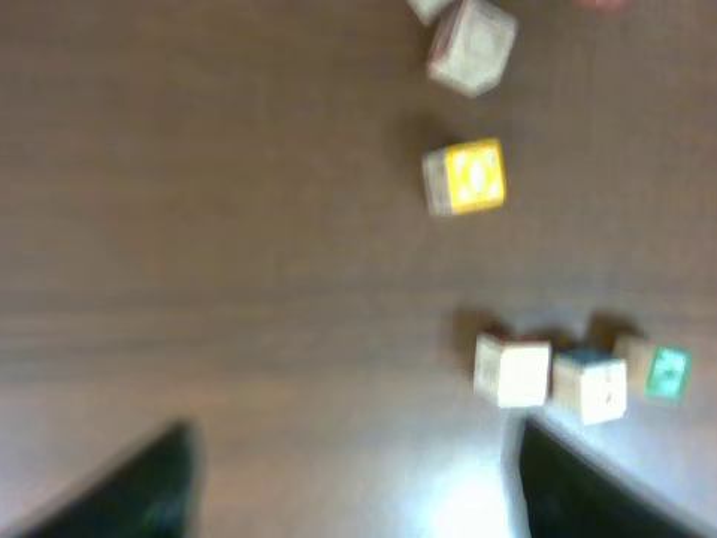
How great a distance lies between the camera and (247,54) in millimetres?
240

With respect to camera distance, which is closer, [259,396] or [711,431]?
[259,396]

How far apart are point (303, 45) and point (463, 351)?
0.190 metres

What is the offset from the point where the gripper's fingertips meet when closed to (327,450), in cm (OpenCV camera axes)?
(-1.6, 6.8, 17.6)

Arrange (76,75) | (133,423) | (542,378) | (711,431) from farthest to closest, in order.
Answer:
1. (711,431)
2. (542,378)
3. (133,423)
4. (76,75)

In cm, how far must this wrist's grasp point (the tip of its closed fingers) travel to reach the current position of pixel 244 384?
17.3

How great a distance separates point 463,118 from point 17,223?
0.231 metres

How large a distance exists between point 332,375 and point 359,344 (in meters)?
0.023

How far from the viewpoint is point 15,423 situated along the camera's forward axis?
22.8 cm

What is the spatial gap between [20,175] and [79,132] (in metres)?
0.033

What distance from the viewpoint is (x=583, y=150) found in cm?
29.6

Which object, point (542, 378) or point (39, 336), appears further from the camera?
point (542, 378)

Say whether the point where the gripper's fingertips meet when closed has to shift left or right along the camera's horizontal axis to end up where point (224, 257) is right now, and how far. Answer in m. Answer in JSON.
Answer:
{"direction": "left", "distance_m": 0.067}

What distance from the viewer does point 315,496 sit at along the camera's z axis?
0.892 ft

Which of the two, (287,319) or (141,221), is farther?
(287,319)

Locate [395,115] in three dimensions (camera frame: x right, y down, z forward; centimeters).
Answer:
(2.0, -8.3, 26.3)

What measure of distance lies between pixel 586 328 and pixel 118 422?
27.6 cm

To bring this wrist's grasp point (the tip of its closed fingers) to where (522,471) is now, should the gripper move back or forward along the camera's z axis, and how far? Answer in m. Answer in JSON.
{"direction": "back", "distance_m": 0.017}

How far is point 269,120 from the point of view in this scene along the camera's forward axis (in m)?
0.246

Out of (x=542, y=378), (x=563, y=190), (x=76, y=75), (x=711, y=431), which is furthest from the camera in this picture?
(x=711, y=431)

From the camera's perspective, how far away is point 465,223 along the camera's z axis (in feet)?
0.916

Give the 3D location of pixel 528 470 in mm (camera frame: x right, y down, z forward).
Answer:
(27, 32, 76)

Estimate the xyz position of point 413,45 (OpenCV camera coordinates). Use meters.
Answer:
(0.029, -0.121, 0.261)

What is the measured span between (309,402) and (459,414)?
0.301 ft

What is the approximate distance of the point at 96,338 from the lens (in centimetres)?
23.4

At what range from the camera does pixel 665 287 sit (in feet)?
1.055

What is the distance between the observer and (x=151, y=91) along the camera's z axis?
230 millimetres
